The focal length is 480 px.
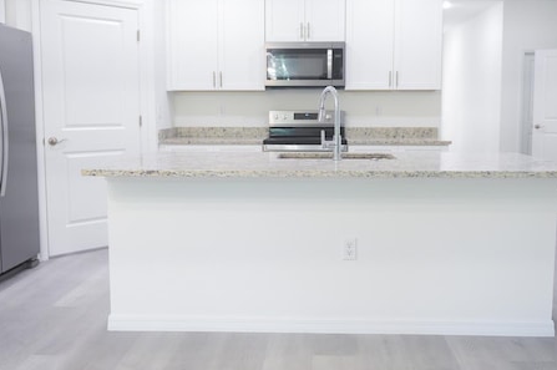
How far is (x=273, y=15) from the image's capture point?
13.9 feet

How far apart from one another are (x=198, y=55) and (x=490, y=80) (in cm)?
457

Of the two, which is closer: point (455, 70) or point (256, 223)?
point (256, 223)

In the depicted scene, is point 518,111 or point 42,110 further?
point 518,111

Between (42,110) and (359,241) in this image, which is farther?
(42,110)

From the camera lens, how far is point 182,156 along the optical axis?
8.32 ft

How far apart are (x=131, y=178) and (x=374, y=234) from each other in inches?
48.6

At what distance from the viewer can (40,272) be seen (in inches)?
136

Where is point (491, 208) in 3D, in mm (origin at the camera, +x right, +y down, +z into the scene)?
(1035, 114, 2288)

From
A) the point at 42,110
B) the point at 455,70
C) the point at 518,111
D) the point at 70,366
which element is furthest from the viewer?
the point at 455,70

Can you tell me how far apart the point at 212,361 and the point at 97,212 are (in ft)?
7.14

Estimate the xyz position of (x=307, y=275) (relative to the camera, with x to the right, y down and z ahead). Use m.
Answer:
(0.15, 0.45, 2.41)

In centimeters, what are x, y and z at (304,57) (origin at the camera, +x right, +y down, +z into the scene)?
(23, -114, 418)

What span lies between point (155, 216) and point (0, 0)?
87.4 inches

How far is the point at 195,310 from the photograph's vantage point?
8.10 feet

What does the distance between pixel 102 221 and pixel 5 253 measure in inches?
32.2

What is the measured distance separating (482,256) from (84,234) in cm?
299

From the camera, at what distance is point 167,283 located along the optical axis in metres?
2.46

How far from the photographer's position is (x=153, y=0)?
4.01 m

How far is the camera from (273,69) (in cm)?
421

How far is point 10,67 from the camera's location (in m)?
3.20

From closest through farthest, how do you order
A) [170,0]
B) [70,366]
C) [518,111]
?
[70,366], [170,0], [518,111]

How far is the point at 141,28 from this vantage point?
3.95 meters
